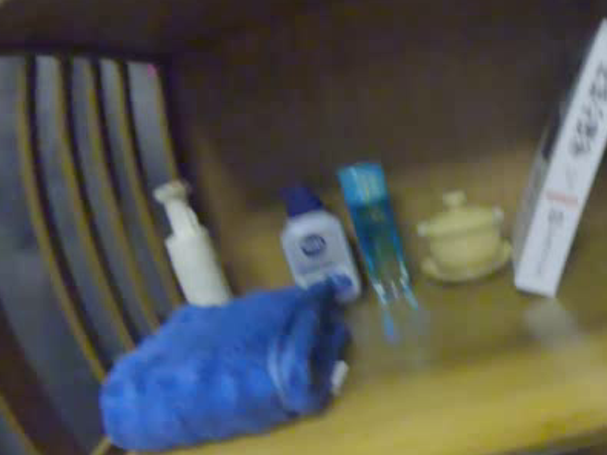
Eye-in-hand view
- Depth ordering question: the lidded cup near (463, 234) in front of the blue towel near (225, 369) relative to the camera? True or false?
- False
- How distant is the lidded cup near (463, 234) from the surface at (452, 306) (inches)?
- 3.0 in
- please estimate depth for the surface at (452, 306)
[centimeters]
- 39.5 cm
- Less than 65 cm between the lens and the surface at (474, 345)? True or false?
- True
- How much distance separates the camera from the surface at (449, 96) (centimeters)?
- 50.7 cm
